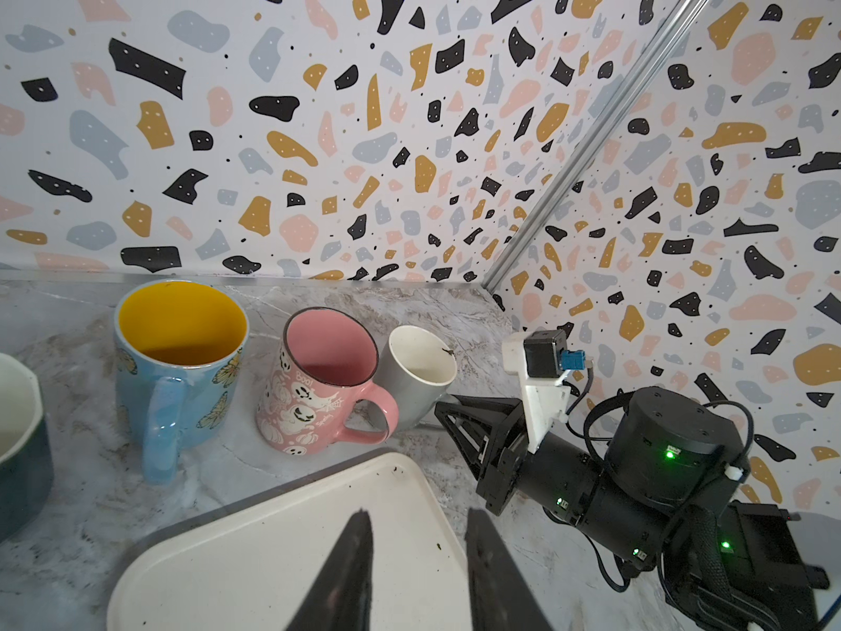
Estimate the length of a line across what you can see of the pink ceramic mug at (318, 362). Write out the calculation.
Actual size ≈ 12.5 cm
Endpoints: (310, 307), (331, 443)
Size in pixels = √((331 − 310)² + (443 − 307)²) = 138 px
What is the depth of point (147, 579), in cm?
24.6
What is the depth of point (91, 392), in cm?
30.6
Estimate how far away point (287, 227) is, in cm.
49.4
